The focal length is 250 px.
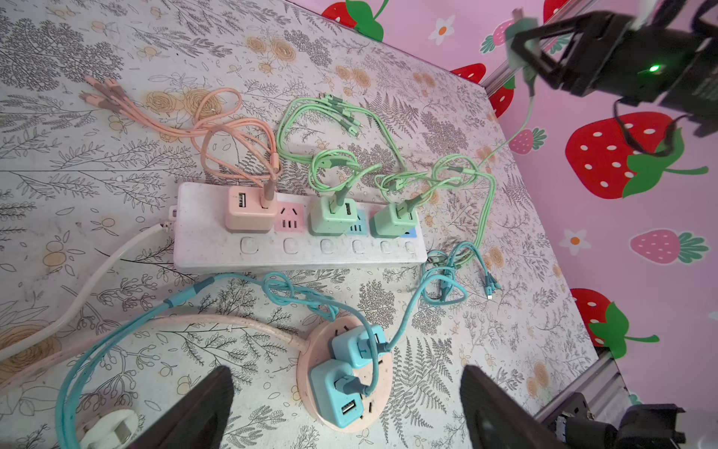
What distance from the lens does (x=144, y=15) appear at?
305 millimetres

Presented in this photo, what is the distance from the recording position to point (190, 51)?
0.319 meters

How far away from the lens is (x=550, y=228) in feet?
2.197

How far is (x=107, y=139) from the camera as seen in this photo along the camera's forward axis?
0.245 metres

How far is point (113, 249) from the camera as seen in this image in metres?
0.221

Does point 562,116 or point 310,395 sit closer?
point 310,395

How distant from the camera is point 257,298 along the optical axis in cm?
26.5

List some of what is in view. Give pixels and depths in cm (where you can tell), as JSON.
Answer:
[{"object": "pink plug", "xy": [247, 211], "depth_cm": 21.0}, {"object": "green cable", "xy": [527, 122]}, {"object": "white power strip", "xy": [295, 251], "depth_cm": 26.8}, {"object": "round pink socket", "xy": [305, 375], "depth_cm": 23.6}, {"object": "free pink socket", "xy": [289, 218], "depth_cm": 27.6}]

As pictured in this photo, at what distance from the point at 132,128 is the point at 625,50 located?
51.2 cm

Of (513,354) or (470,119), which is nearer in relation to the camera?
(513,354)

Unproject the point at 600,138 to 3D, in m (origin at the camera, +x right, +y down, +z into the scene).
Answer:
(0.581, -0.209, 0.578)

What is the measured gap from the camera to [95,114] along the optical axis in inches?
9.77

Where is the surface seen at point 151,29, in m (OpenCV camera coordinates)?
(-0.237, -0.233, 0.303)

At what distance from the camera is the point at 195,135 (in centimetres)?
27.6

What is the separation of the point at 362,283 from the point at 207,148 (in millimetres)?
239

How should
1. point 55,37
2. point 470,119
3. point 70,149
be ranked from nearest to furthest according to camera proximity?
point 70,149 < point 55,37 < point 470,119

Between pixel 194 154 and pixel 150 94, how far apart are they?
78 mm

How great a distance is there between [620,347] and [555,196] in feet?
1.154
